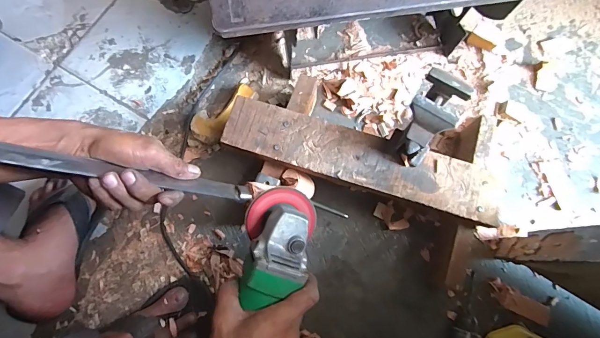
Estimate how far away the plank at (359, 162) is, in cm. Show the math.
Opposite edges: (233, 105), (496, 180)
Actual span ≈ 40.4 cm
Span in pixels = √((496 - 233)² + (180 - 105)²) = 273 px
Focal length ≈ 330 px
Depth = focal length · actual span / span in pixels = 330 · 40.4 / 273 = 48.8 cm
